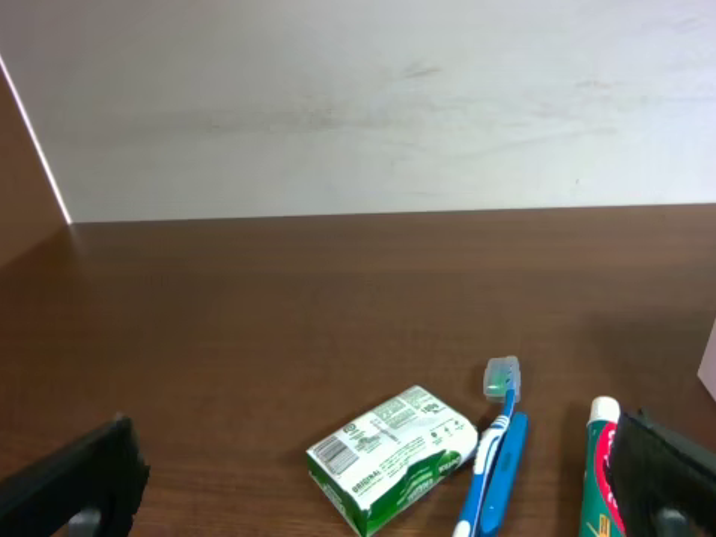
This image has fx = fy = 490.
is point (415,251) further away than 20 centimeters from cam
Yes.
Estimate the depth separation of point (393,173) relative to point (604,239). Report lengths in centimetres. A rough figure will do.
10
For this image, determine the depth of point (236,313). Report lengths in centimetres. A rough figure will do.
46
Let me check the distance from point (415,251) to point (393,173). Report lengths in centimetres. A rough figure will do.
13
So how far away from us is point (403,217) in this picture? Report lengths in centimetres. A rough figure will do.
62
Tell me the distance from the viewpoint to point (591,191). Report lengths in centimetres. A rough figure will do.
58
